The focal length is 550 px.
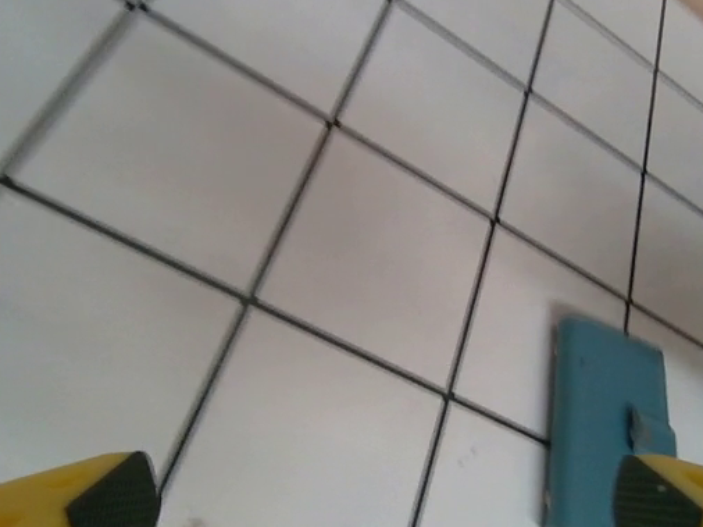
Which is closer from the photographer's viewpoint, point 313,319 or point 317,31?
point 313,319

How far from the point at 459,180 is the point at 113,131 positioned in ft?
0.546

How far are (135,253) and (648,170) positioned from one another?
32.3 centimetres

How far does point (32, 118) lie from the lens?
0.215 m

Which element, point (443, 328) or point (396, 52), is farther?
point (396, 52)

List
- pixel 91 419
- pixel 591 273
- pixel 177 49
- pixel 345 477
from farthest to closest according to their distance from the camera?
pixel 591 273 > pixel 177 49 > pixel 345 477 > pixel 91 419

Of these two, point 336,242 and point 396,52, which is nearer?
point 336,242

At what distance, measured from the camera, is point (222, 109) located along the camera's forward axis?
24.9 centimetres

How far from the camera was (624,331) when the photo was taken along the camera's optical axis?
30.5cm

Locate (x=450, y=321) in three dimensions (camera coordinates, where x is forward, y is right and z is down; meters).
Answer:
(0.261, 0.048, 0.028)

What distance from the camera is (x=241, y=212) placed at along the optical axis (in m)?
0.237

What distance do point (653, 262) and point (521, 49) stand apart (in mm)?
158

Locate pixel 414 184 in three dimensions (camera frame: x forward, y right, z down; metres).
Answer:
(0.278, 0.032, -0.040)

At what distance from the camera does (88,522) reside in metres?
0.076

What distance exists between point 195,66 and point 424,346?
16.3 cm

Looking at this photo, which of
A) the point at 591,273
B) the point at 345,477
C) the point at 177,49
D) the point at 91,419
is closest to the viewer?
the point at 91,419

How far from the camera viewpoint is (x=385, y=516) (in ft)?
0.717

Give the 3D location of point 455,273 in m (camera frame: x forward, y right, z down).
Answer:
(0.271, 0.051, 0.005)

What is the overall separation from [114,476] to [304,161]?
0.192 meters

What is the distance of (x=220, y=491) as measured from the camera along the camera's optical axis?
19.8 centimetres

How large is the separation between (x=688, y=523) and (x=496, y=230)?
0.229 m

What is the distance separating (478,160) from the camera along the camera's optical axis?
0.301 m

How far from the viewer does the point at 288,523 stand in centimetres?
20.4
